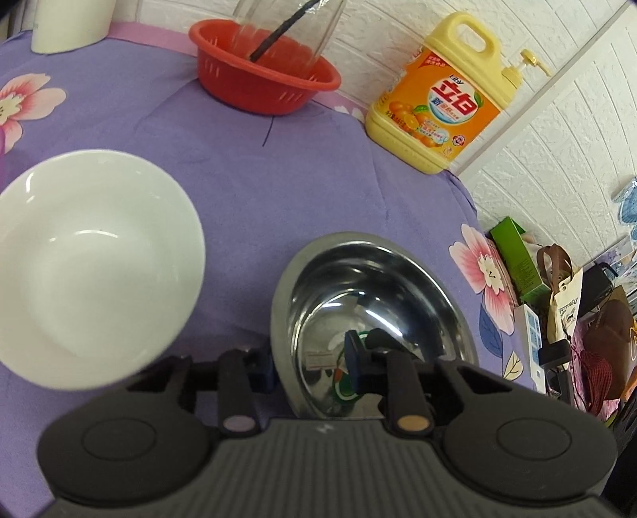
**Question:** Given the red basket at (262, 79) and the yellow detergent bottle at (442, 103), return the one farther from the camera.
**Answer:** the yellow detergent bottle

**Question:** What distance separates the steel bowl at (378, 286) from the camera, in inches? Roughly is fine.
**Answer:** 8 in

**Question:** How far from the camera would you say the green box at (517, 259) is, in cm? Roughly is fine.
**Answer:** 60 cm

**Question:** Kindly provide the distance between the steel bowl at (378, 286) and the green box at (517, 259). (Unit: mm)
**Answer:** 585 mm

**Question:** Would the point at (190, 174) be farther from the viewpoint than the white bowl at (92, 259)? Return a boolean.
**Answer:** true

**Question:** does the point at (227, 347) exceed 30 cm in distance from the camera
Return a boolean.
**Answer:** false

